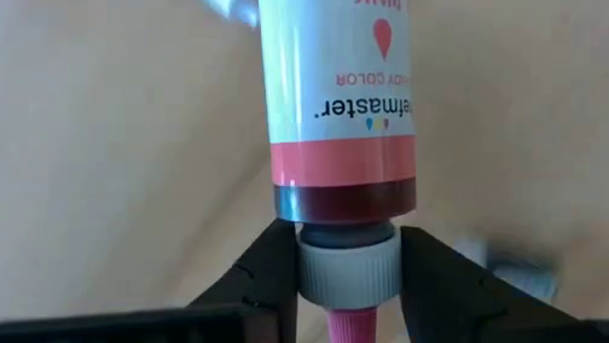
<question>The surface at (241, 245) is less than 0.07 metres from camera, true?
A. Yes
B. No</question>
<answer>B</answer>
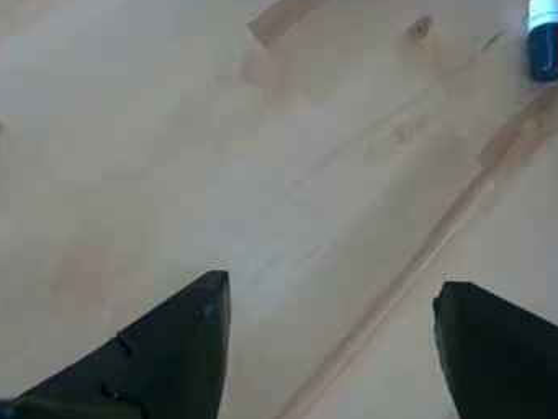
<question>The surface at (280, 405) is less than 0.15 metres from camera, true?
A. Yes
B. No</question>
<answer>B</answer>
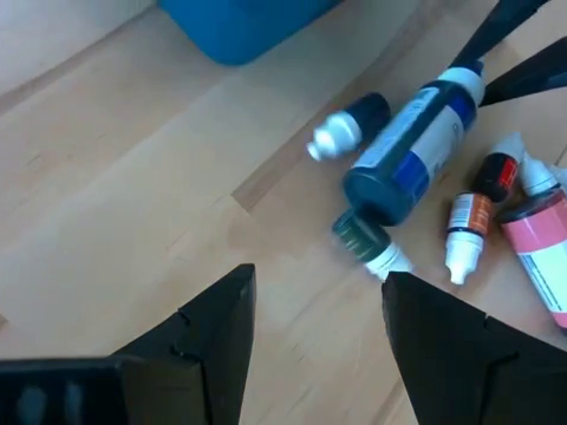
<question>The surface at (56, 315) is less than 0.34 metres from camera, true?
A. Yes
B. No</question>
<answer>A</answer>
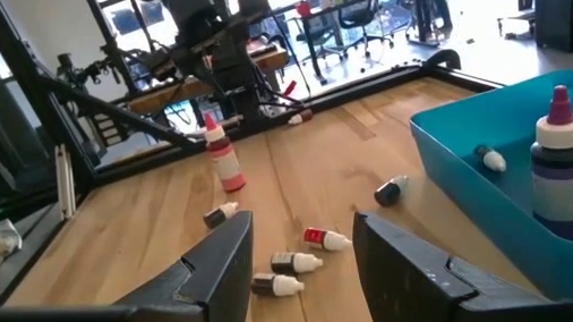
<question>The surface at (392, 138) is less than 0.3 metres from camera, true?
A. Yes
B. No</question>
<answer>B</answer>
